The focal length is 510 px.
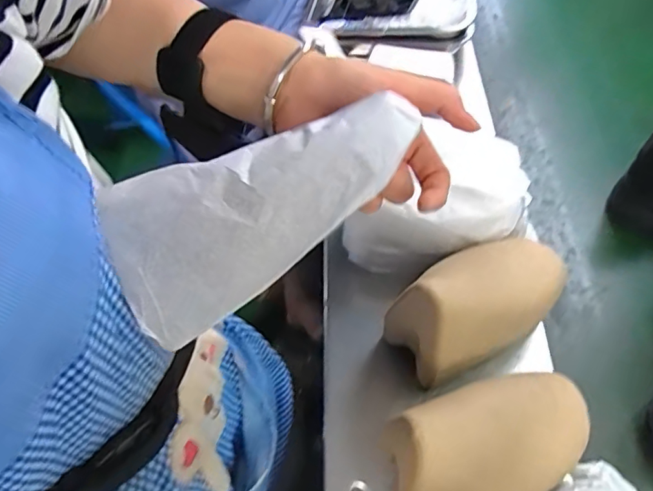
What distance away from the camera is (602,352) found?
1.825 feet

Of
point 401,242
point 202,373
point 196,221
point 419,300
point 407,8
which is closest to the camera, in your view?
point 196,221

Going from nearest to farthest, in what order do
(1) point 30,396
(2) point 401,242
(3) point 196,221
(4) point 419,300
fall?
(1) point 30,396 → (3) point 196,221 → (4) point 419,300 → (2) point 401,242

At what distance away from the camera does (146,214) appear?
0.241 metres

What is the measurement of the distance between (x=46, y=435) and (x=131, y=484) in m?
0.092

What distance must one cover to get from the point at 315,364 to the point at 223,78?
0.820 m

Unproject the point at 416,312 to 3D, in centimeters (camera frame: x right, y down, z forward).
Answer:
(8.1, 6.0, 45.9)

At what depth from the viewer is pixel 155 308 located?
9.31 inches

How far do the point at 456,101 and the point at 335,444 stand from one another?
1.205ft

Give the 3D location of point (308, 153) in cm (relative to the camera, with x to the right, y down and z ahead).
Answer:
(-0.9, -4.4, 24.5)

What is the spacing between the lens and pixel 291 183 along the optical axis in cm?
23.8

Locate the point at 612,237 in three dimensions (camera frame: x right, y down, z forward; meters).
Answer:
(0.354, -0.010, 0.629)

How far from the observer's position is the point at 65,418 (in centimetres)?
23.6

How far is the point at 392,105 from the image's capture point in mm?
259

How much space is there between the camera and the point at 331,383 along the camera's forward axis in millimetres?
544

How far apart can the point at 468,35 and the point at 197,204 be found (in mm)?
657

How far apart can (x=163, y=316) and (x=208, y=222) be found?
4.8 cm

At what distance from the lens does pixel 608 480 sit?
410 mm

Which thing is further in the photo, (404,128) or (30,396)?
(404,128)

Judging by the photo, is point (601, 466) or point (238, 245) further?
point (601, 466)

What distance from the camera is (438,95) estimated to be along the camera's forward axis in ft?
0.973

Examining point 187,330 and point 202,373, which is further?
point 202,373

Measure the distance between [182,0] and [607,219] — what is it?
1.817 feet
